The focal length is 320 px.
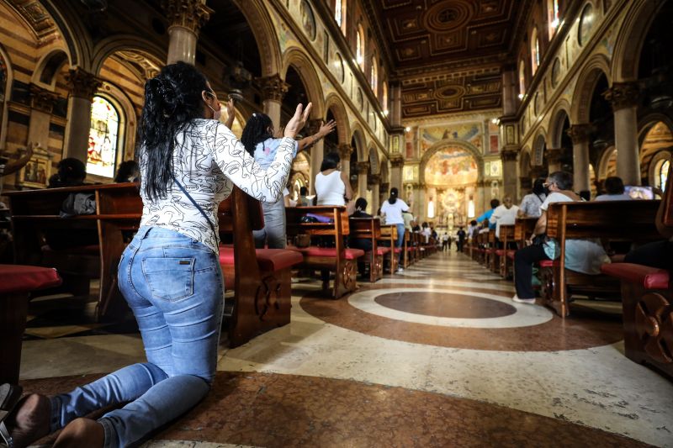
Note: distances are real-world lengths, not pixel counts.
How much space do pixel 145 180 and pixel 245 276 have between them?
34.8 inches

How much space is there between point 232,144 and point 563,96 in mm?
13570

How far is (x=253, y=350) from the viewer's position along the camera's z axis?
71.7 inches

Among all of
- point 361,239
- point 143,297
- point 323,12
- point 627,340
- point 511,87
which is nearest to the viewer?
point 143,297

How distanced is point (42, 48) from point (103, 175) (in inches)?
154

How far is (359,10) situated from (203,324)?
52.1 feet

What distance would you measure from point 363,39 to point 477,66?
788 cm

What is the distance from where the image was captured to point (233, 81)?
11.2 meters

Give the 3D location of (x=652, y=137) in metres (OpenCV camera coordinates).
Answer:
(14.85, -4.07, 14.84)

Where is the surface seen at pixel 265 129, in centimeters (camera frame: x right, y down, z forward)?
(-59, -79, 261)

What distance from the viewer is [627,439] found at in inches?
40.8

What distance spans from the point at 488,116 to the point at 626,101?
15.3 m

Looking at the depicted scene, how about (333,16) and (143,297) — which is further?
(333,16)

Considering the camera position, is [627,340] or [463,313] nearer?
[627,340]

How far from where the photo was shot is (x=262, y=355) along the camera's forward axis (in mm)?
1743

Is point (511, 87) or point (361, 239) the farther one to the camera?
point (511, 87)

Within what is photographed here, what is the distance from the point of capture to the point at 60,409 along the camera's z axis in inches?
34.5

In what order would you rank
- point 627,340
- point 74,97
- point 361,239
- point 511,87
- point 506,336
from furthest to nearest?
1. point 511,87
2. point 74,97
3. point 361,239
4. point 506,336
5. point 627,340

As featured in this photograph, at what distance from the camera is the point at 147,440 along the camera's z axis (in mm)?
981

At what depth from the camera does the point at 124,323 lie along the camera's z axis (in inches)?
92.5

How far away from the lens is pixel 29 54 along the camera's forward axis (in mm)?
9117

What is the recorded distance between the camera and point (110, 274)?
2.31 m

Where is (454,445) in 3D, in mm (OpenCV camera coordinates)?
(369, 693, 985)
